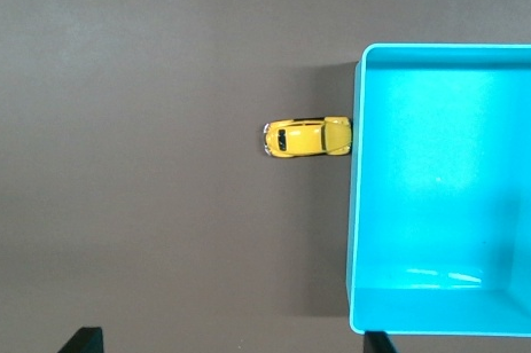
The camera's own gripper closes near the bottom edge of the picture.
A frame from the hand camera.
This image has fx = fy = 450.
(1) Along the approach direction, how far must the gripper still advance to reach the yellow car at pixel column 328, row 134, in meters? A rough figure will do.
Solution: approximately 0.38 m
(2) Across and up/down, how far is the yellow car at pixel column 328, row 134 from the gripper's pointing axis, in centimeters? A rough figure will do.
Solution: right by 9 cm and up by 7 cm
